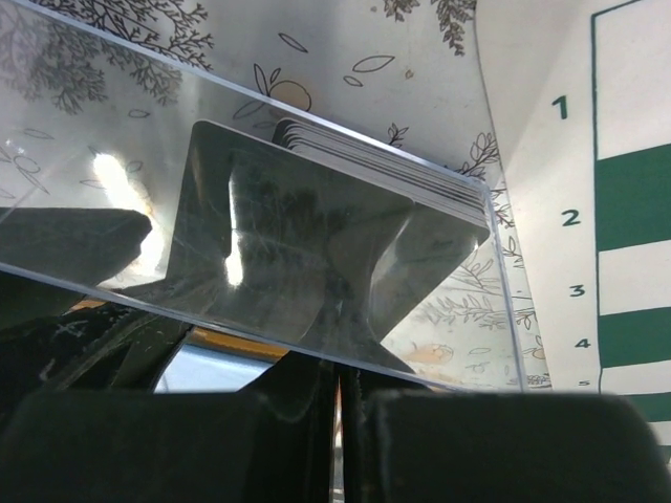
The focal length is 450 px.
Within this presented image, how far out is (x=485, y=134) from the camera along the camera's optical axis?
0.364 ft

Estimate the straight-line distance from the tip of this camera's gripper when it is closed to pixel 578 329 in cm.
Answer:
9.3

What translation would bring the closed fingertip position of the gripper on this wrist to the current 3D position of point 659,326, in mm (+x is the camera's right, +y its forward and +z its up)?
(117, 12, -7)

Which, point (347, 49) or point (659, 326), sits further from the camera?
point (659, 326)

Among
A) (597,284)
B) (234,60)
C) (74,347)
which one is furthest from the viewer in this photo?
(597,284)

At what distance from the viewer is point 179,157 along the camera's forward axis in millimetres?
126

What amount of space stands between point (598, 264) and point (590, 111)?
0.058 m

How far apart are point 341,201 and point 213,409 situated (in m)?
0.086

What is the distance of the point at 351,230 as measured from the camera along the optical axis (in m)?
0.117

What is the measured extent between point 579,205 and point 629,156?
0.018 metres

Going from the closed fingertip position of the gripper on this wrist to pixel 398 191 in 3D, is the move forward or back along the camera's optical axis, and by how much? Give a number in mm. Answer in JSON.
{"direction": "back", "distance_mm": 36}

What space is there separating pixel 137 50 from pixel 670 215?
0.142 meters

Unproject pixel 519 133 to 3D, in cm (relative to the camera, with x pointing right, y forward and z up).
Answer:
(4.4, 10.8, 2.8)

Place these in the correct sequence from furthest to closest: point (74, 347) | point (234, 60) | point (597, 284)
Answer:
point (597, 284) → point (234, 60) → point (74, 347)

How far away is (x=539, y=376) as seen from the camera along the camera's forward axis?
20.4cm

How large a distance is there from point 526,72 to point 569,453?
0.088m

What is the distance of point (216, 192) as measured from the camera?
11.6 centimetres

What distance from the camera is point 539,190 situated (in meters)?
0.121

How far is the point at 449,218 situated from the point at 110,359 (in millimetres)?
85

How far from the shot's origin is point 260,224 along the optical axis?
0.382 ft

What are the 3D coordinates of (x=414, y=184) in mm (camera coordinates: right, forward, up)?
(20, 115, 17)

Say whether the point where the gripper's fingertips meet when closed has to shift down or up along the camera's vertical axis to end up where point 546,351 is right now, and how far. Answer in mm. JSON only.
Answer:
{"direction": "down", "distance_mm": 21}

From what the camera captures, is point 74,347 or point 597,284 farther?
point 597,284

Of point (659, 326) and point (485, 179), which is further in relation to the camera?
point (659, 326)

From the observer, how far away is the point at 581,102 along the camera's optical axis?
100 millimetres

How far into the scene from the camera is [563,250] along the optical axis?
137 millimetres

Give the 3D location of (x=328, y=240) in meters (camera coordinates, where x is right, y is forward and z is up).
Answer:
(-0.002, 0.117, 0.003)
